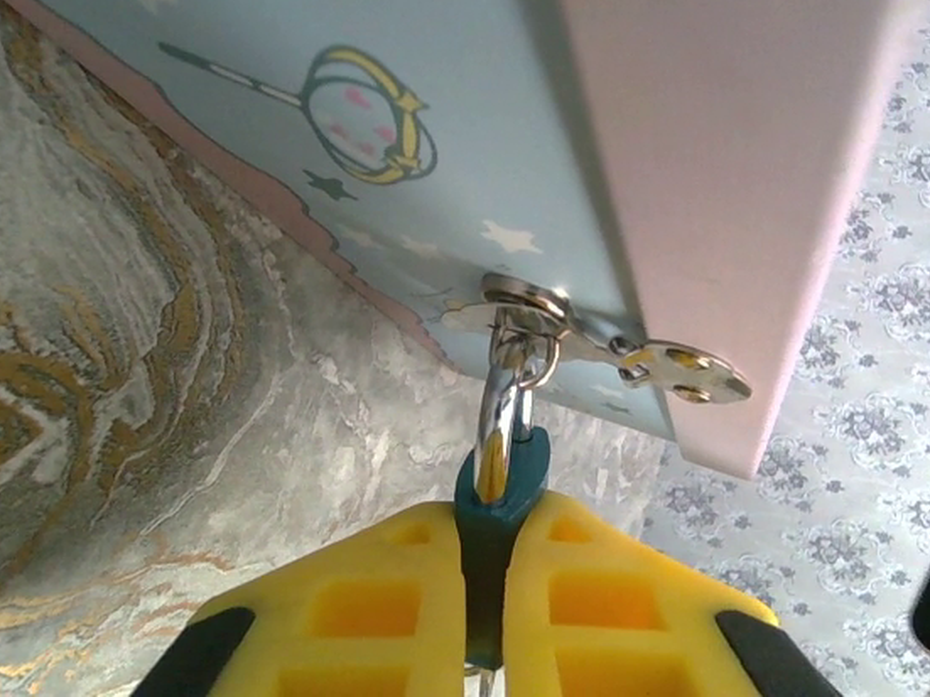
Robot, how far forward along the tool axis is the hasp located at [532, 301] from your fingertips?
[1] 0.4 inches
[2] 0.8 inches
1

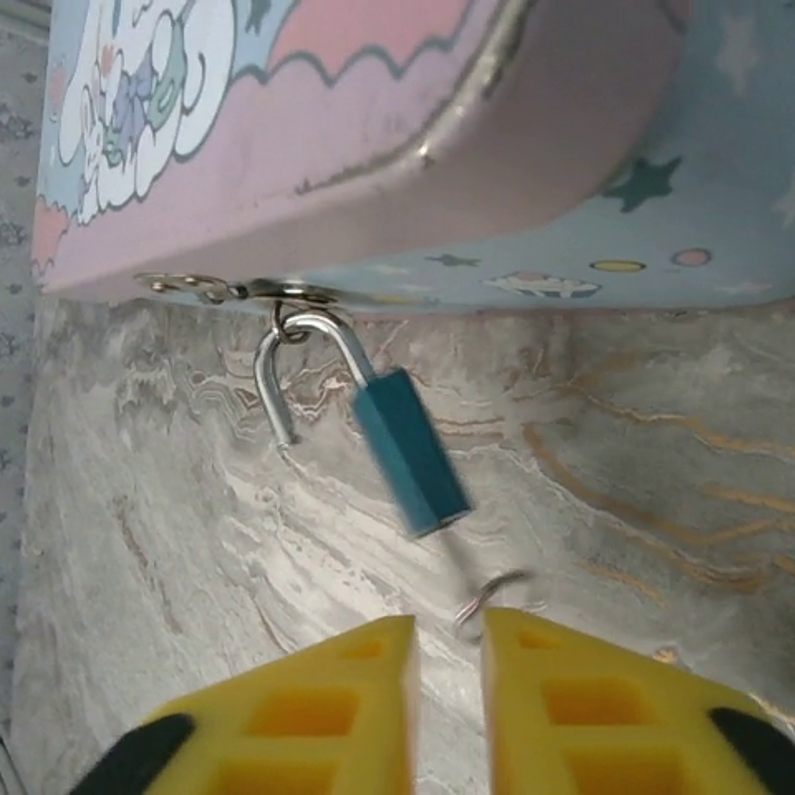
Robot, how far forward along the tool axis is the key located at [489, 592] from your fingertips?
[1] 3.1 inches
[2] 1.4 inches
2

